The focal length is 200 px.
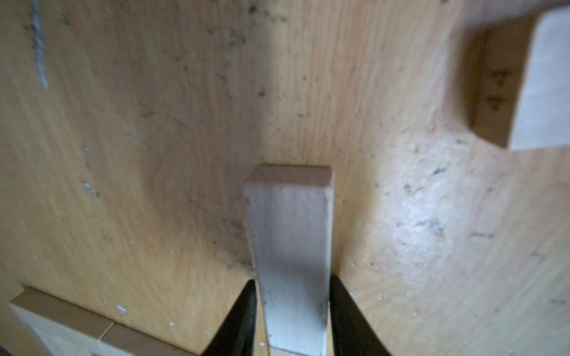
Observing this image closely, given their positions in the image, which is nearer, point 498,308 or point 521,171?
point 521,171

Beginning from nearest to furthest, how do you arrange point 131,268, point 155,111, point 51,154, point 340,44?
point 340,44 < point 155,111 < point 51,154 < point 131,268

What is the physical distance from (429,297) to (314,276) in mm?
52

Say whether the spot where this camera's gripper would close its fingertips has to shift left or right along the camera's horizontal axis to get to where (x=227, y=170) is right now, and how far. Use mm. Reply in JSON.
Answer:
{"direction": "left", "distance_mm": 24}

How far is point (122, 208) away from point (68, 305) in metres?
0.14

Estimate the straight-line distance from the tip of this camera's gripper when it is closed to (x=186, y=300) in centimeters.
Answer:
7.6

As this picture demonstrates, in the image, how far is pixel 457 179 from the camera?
62 millimetres

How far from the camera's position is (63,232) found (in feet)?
0.41

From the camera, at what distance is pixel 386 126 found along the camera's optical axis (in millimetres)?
60

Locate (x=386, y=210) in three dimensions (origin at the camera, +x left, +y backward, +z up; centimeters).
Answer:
(-3.5, -7.1, -1.1)

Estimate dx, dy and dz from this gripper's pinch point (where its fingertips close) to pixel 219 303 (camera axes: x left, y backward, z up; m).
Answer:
(0.041, -0.025, -0.020)

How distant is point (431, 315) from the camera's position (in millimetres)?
87

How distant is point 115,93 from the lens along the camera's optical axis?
0.08m

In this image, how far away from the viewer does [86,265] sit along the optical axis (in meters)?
0.14

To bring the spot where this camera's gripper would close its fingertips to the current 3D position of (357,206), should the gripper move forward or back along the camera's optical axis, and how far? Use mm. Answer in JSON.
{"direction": "back", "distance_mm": 22}

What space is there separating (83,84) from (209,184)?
6.0 cm

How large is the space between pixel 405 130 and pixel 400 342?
3.94 inches

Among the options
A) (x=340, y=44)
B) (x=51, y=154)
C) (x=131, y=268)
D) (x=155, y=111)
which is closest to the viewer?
(x=340, y=44)

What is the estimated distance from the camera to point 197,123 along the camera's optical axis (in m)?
0.07

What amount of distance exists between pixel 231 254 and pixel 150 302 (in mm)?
90

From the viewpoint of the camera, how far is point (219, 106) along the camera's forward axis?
0.226 ft

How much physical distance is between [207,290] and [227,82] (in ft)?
0.36

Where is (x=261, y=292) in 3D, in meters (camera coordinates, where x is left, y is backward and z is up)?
(0.011, -0.083, -0.045)

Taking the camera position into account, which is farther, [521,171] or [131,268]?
[131,268]

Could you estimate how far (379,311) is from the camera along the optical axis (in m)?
0.09

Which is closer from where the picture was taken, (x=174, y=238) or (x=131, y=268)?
(x=174, y=238)

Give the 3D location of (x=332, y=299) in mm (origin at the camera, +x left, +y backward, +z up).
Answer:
(-20, -85, -49)
